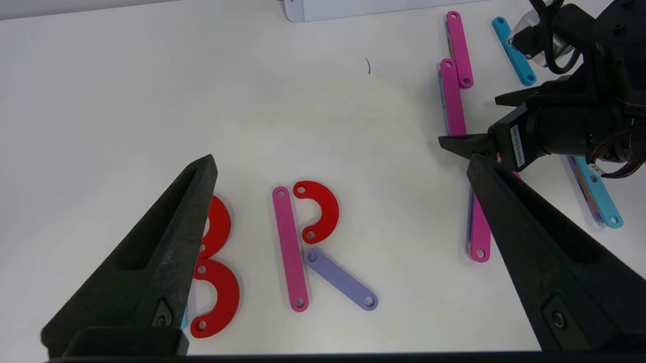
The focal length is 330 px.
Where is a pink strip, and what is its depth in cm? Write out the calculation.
Pixel: (290, 248)
Edge pixels: (279, 186), (300, 311)
Apparent size = sqrt((300 - 279)^2 + (311 - 186)^2) = 127 px
Real size: about 13.0 cm
Distance from the camera = focal length * real size / apparent size = 330 * 13.0 / 127 = 33.8 cm
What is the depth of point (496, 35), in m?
0.47
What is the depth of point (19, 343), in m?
0.29
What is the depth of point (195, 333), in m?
0.30
